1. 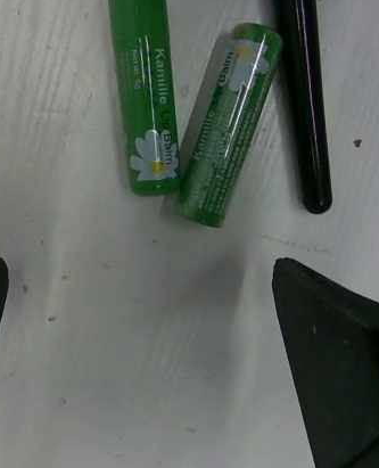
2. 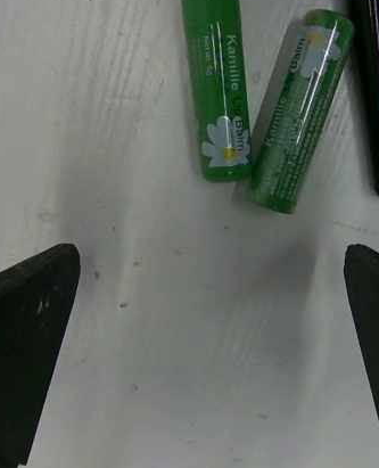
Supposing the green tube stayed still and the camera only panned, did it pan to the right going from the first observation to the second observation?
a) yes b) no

b)

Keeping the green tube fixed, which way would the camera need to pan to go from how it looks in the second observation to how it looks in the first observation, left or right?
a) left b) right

b)

